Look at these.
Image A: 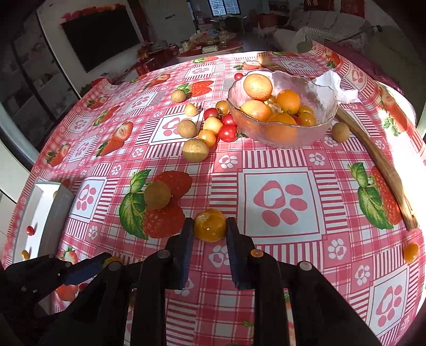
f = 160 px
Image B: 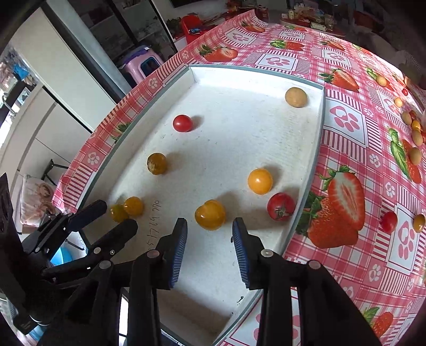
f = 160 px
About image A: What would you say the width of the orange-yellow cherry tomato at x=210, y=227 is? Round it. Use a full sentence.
For the orange-yellow cherry tomato at x=210, y=227, the width is 2 centimetres.
